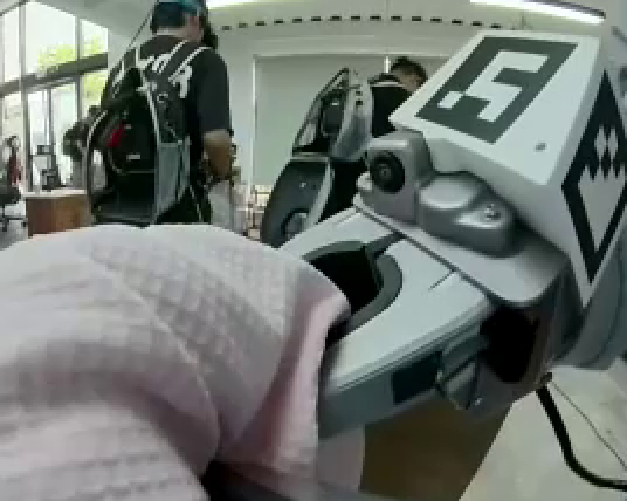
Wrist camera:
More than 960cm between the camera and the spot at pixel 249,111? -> Nope
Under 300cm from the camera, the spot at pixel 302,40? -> Nope
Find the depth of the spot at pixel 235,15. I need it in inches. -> 159.1in
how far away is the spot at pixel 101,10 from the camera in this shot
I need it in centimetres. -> 283.8cm
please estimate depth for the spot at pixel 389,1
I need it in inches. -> 147.1in
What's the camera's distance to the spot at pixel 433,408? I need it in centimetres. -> 75.5cm
